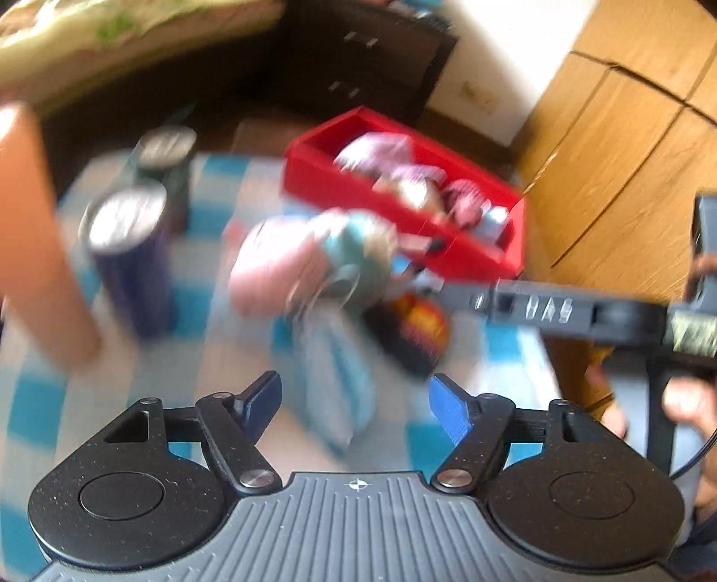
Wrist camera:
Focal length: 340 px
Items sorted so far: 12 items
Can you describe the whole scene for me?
A black and grey gripper is held over a surface with a blue-and-white checked cover, where cans, an orange cylinder and some soft-looking items are laid out. A red box with bundled items in it sits towards the back, near wooden panels. On the right, a hand is by a dark device with a long arm.
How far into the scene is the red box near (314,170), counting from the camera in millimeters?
About 324 mm
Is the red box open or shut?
Open, with things inside
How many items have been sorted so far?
12 items
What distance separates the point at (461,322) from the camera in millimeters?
About 337 mm
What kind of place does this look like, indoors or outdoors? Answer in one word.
Indoors
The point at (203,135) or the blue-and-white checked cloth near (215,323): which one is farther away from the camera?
The point at (203,135)
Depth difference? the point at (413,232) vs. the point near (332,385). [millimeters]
About 91 mm
